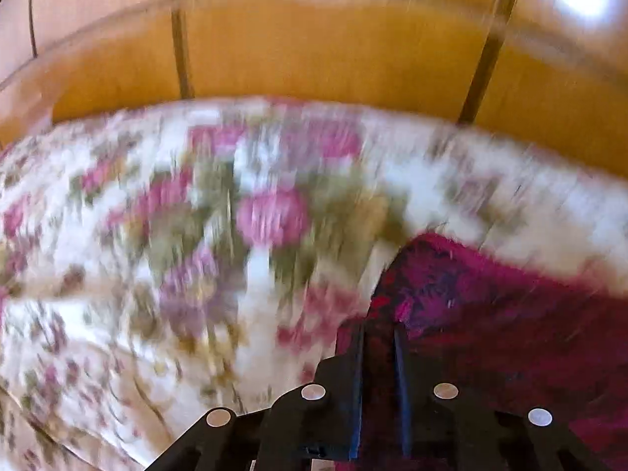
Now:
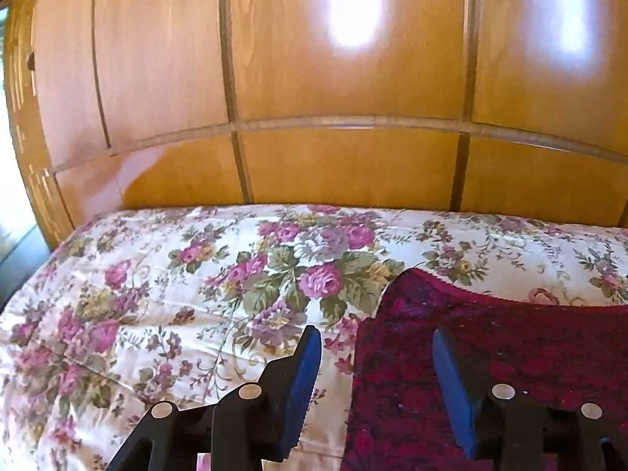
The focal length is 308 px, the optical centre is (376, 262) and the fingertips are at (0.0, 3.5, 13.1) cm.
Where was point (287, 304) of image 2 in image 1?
[215, 257]
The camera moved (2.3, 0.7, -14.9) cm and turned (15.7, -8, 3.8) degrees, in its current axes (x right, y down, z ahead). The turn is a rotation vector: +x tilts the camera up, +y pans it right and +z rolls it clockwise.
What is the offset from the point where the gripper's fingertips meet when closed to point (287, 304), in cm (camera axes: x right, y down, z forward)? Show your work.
In image 1: (215, 257)
Lens distortion: large, but it mostly cancels out here
Without the rotation = (215, 257) rotated by (-15.7, 8, -3.8) degrees = (264, 350)
Disparity in y = 350 - 304 = 46 px
Pixels from centre = 350 - 262 = 88 px
Depth = (focal length × move down - pixels from centre × move ahead) / disparity = (308 × 0.7 - 88 × (-14.9)) / 46 = (215.6 - (-1311.2)) / 46 = 1526.8 / 46 = 33.2 cm
Right of the camera ≈ -10.0 cm
Down from the camera ≈ 4.7 cm
Offset = (right, down, depth) - fingertips = (-10.0, 4.7, 33.2) - (0.0, 3.5, 13.1) = (-10.0, 1.2, 20.1) cm
Between the fingers? no
